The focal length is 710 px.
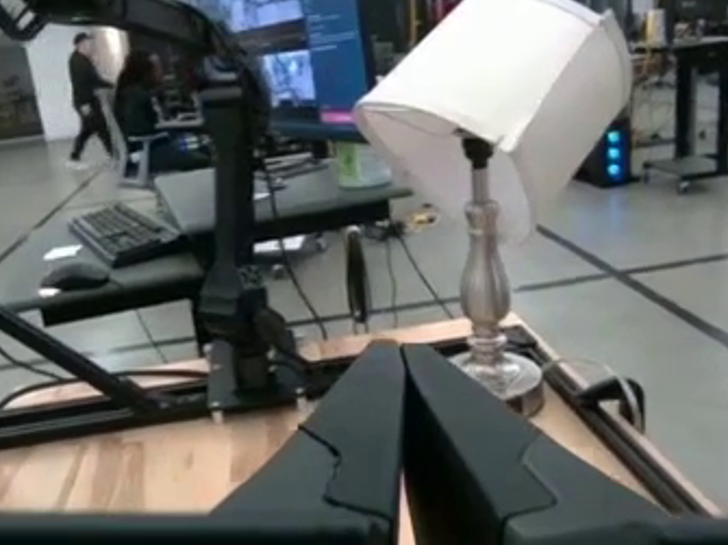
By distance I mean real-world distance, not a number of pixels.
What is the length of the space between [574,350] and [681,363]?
40.7cm

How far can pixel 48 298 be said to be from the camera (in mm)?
1186

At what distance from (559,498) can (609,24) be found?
0.72m

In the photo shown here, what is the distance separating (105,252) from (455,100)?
89.3 cm

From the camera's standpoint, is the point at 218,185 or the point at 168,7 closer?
the point at 168,7

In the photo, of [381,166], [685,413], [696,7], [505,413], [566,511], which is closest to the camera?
[566,511]

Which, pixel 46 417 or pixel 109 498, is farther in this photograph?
pixel 46 417

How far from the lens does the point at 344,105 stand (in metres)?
1.23

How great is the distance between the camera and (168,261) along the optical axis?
1333mm

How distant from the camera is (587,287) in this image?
11.890ft

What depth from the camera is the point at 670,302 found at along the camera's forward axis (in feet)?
11.06

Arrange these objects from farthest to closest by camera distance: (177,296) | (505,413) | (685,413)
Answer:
(685,413) → (177,296) → (505,413)

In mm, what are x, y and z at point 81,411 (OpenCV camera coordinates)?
(-371, 182, 905)

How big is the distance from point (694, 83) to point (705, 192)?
2.596ft

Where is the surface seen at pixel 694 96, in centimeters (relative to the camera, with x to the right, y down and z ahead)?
(240.4, -128.9, 516.5)

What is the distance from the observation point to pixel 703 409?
8.287ft

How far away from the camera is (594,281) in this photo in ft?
12.17

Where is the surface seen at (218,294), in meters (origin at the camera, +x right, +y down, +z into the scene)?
(-0.184, 0.027, 0.876)

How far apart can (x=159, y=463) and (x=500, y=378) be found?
0.41 metres

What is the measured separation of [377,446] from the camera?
7.2 cm

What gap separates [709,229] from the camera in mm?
4316

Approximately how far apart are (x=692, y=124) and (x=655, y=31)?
2.456 ft

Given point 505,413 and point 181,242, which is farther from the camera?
point 181,242
